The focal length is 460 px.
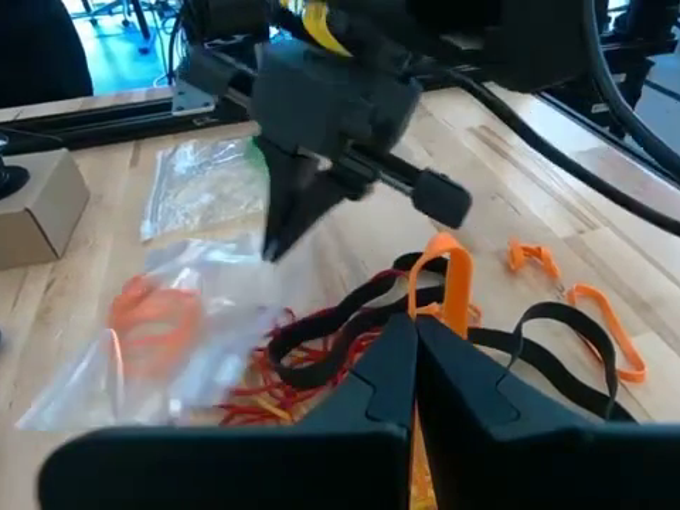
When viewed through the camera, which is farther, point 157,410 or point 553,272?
point 553,272

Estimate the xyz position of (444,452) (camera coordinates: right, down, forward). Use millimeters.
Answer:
(18, 33, 76)

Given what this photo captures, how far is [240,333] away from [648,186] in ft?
1.236

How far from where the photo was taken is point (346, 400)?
0.065 m

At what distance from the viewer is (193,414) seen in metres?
0.268

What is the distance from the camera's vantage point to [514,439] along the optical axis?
0.052m

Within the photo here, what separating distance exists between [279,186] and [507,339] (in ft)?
0.540

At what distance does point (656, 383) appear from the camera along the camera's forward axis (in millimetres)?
249

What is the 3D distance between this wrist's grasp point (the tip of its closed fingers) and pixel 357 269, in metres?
0.242

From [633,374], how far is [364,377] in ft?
0.812

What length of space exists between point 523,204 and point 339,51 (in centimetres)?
24.0

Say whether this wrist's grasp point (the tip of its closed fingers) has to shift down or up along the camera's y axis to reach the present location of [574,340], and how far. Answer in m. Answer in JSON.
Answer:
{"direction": "down", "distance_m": 0.034}

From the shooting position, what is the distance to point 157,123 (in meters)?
0.563

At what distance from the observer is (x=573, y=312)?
0.271 m

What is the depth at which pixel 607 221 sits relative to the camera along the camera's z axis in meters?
0.364

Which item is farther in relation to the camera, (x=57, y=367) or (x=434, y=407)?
(x=57, y=367)

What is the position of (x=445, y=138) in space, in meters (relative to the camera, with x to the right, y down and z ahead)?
(0.118, -0.130, 0.504)

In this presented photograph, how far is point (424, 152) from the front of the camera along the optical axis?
18.98 inches

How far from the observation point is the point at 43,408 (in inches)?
11.13

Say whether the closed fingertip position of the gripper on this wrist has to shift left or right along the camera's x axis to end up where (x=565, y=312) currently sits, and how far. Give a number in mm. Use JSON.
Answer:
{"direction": "right", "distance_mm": 121}

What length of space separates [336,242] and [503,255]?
133 millimetres

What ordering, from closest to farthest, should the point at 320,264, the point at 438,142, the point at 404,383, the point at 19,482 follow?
the point at 404,383, the point at 19,482, the point at 320,264, the point at 438,142

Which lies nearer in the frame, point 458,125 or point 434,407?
point 434,407

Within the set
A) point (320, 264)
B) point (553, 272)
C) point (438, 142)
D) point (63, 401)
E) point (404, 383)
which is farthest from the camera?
point (438, 142)

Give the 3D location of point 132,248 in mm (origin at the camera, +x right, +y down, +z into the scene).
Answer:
(-173, -5, 398)

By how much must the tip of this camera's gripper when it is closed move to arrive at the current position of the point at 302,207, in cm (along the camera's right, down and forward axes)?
(-4.0, -4.8, 16.7)

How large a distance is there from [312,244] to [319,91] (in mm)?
186
